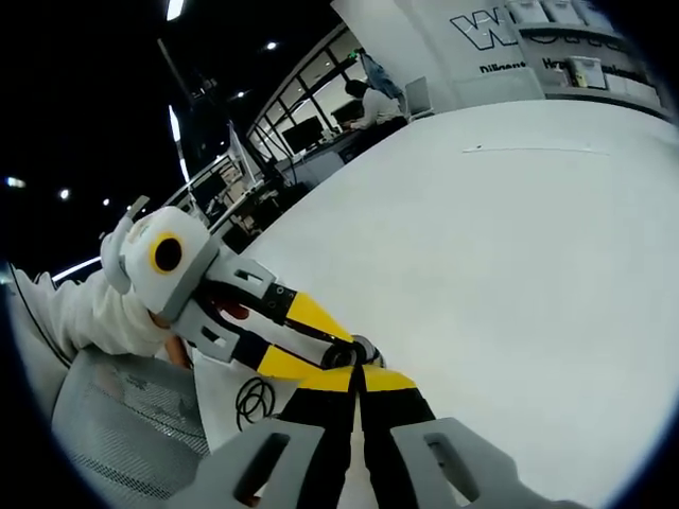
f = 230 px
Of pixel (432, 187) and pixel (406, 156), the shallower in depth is pixel (432, 187).
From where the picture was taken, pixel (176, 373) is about 23 centimeters away.
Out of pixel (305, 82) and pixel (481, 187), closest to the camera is pixel (481, 187).
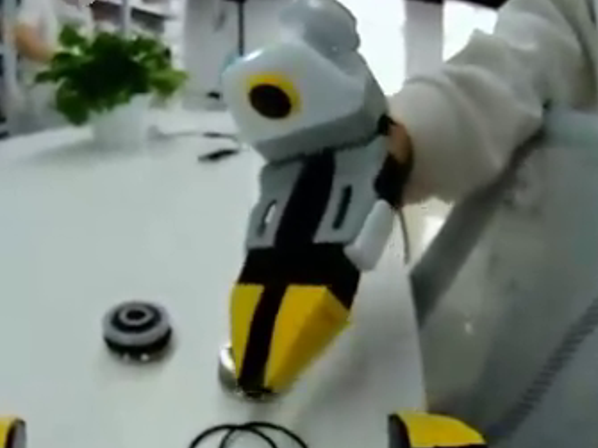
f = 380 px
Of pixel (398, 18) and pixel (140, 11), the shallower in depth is pixel (140, 11).
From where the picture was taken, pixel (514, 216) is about 28 centimeters away.
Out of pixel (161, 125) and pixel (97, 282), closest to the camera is pixel (97, 282).
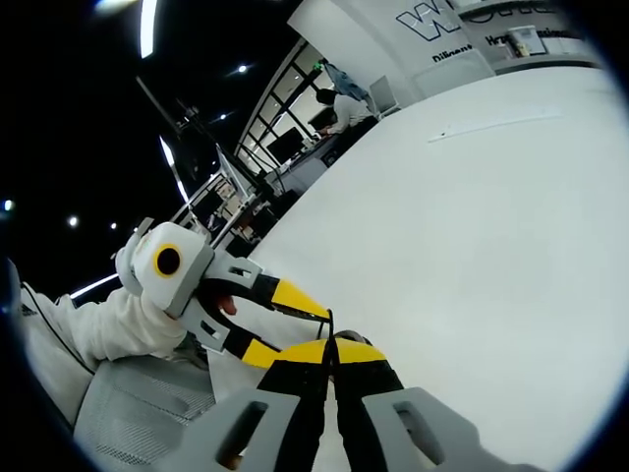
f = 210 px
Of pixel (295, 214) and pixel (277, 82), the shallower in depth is pixel (295, 214).
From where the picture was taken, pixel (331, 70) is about 183 centimeters away.
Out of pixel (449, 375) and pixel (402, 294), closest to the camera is pixel (449, 375).
